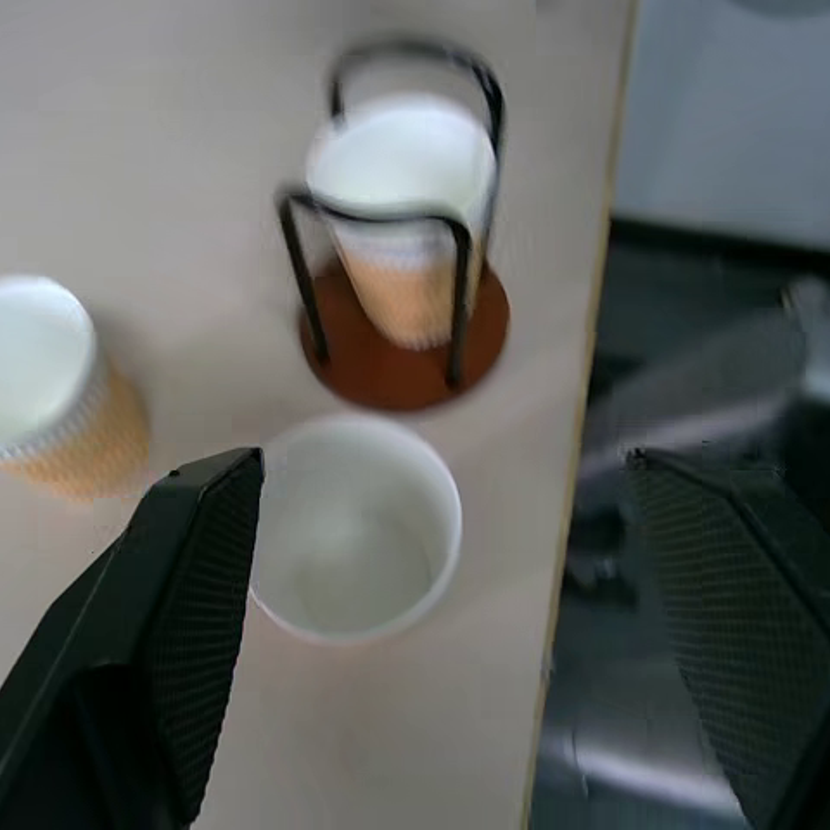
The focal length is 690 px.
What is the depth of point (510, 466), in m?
0.32
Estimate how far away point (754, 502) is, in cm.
7.7
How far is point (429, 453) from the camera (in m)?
0.27
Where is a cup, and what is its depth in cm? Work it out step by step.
Location: (11, 384)
Endpoints: (0, 467), (69, 293)
Span in pixels = √((69 − 0)² + (467 − 293)²) = 187 px
Real span ≈ 7.3 cm
Distance from the camera = focal length × real span ÷ span in pixels = 690 × 7.3 ÷ 187 = 26.9 cm
